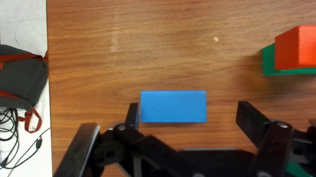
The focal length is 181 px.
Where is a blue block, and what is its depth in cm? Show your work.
Position in the image: (174, 106)
Edge pixels: (173, 90), (173, 122)
Apparent size = 122 - 90 = 32 px
Physical size ≈ 3.0 cm
Depth = focal length × physical size / apparent size = 181 × 3.0 / 32 = 17.0 cm
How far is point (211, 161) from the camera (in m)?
0.09
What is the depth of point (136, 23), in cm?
19.8
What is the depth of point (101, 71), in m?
0.20
